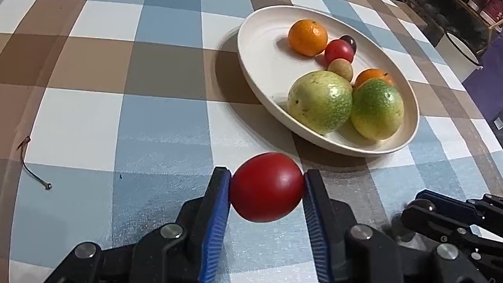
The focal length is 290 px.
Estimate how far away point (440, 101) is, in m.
0.367
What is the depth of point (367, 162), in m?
0.237
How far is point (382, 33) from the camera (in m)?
0.441
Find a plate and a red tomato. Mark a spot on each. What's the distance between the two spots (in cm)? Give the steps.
Plate: at (270, 64), depth ≈ 27.5 cm
Red tomato: at (268, 185), depth ≈ 11.1 cm
Difference in the image plane ≈ 6.8 cm
Depth difference = 27.5 - 11.1 = 16.4 cm
Straight-line distance = √(difference in the image plane² + depth difference²) = √(6.8² + 16.4²) = 17.8 cm
